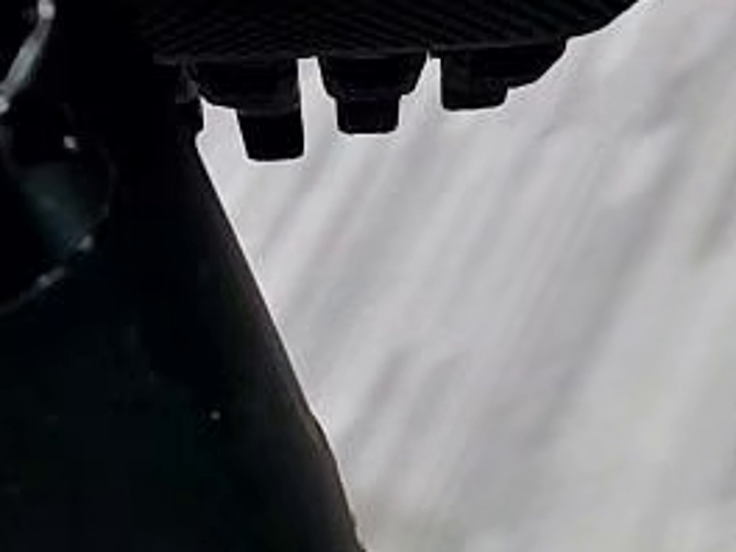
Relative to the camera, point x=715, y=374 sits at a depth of 749 millimetres.
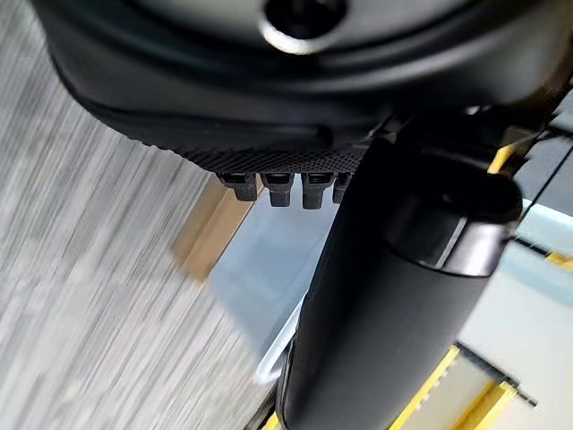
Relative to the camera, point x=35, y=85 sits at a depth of 458 millimetres.
